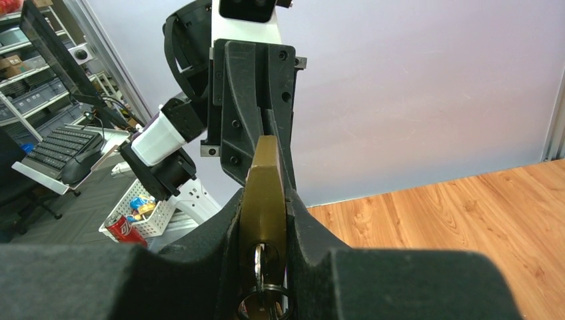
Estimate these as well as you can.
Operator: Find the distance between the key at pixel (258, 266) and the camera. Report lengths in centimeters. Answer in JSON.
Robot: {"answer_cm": 10}
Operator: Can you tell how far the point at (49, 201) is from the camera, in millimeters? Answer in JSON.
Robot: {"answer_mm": 3305}
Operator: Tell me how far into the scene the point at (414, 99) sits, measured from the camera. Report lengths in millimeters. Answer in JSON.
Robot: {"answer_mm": 714}
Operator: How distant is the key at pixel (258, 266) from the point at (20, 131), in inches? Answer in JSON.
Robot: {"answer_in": 185}
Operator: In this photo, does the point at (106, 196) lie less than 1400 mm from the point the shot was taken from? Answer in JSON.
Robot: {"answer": false}
